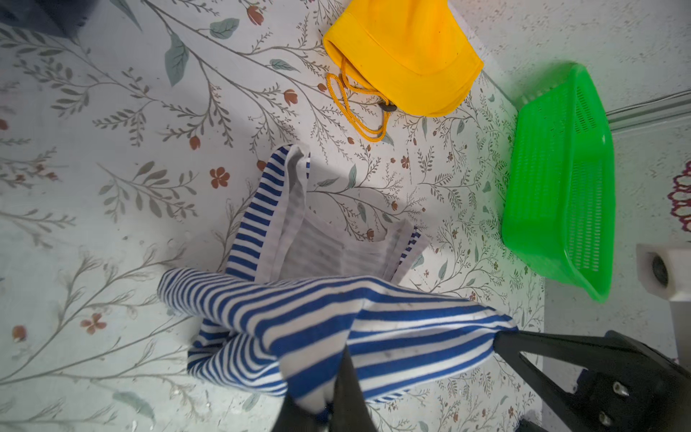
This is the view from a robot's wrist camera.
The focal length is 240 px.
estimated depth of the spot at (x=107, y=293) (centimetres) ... 16.1
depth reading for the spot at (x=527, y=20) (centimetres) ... 38.8
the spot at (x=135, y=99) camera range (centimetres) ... 17.5
